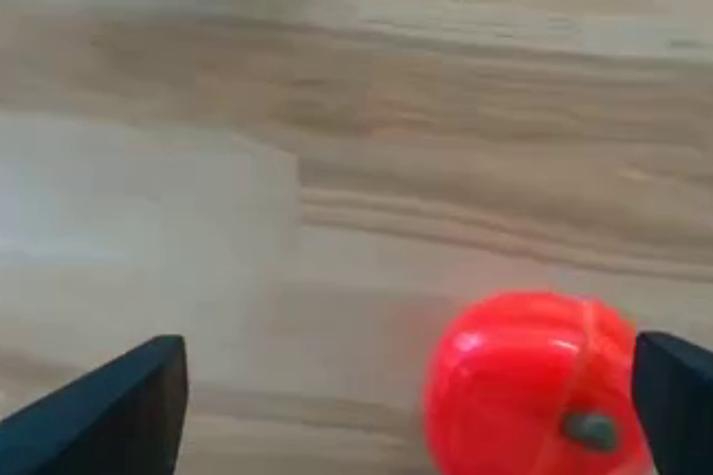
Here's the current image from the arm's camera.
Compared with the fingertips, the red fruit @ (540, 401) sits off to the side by 0.033m to the right.
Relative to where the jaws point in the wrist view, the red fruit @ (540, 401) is 0.033m down.
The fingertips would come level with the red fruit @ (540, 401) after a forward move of 0.040m.
